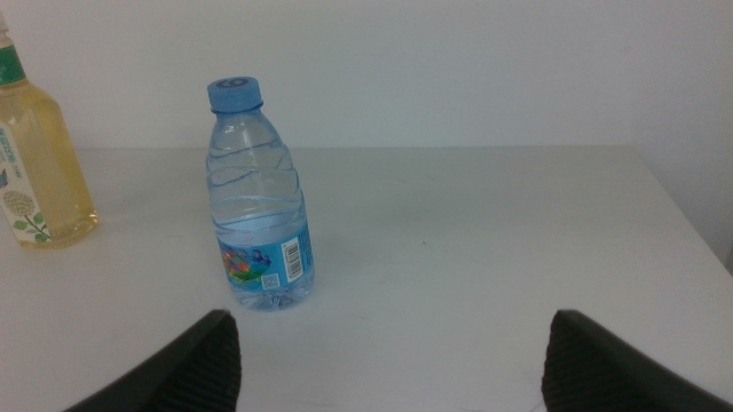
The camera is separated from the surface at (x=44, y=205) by 464mm.
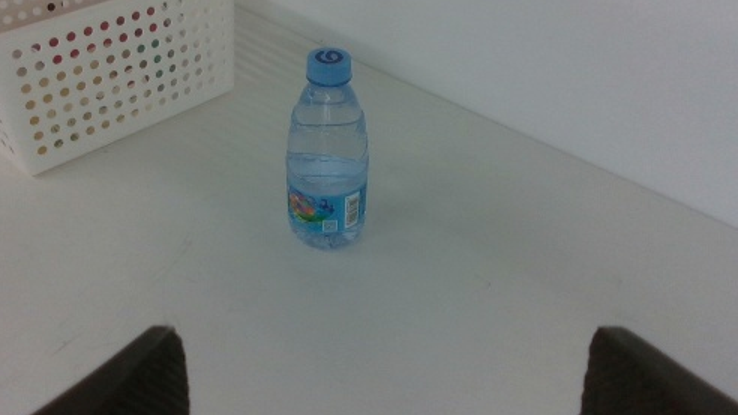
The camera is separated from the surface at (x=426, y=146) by 683mm.
